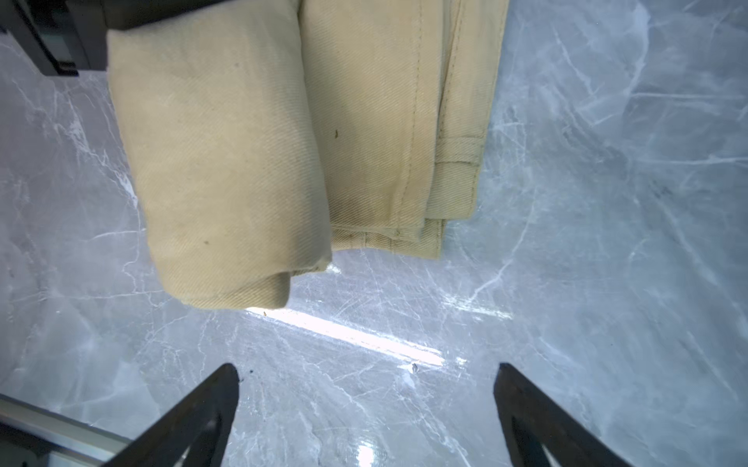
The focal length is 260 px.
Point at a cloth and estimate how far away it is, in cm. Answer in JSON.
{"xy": [206, 72], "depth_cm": 11.2}
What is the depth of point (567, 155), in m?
0.17
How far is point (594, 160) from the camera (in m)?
0.17
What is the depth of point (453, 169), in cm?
17.2
